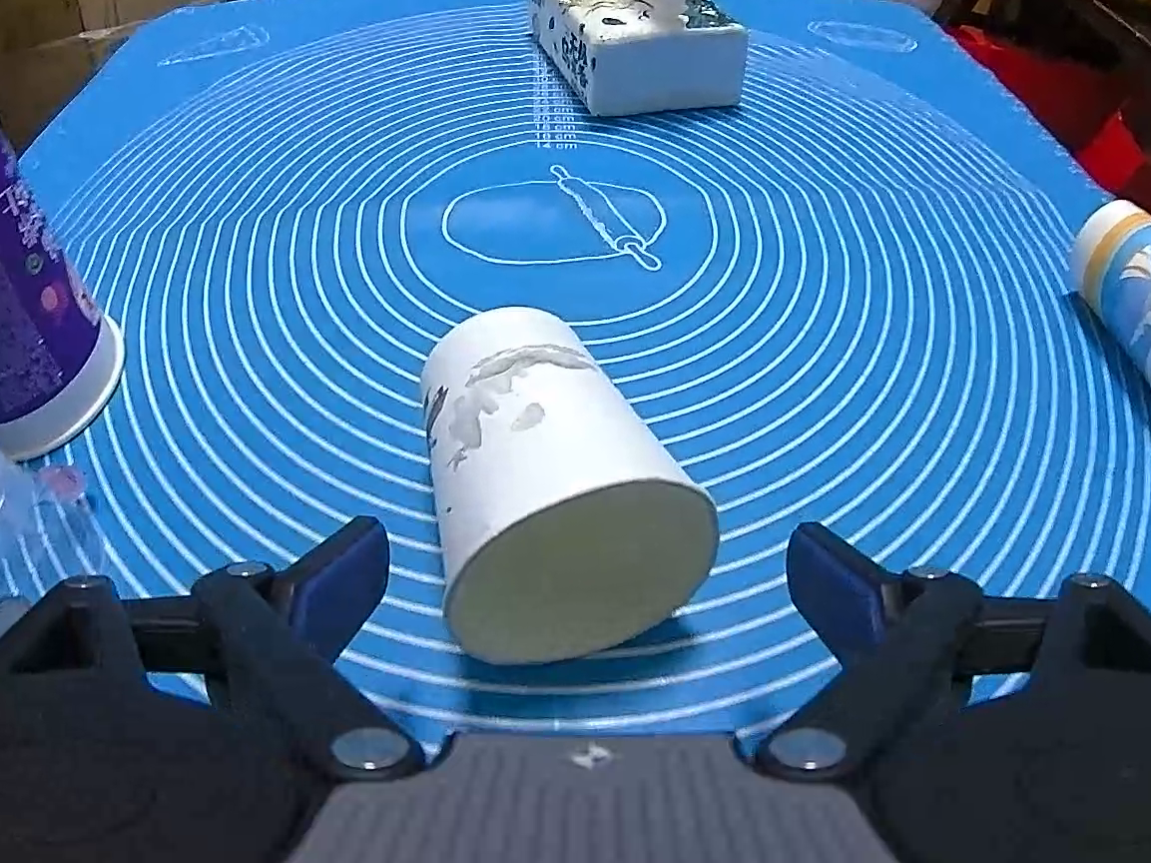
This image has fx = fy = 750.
the white paper cup at column 577, row 536 overall length = 0.09 meters
breadth of the white paper cup at column 577, row 536 = 0.05 meters
shallower of the white paper cup at column 577, row 536 and the purple paper cup at column 28, row 356 = The white paper cup
depth to the tissue box at column 627, row 63 = 0.35 meters
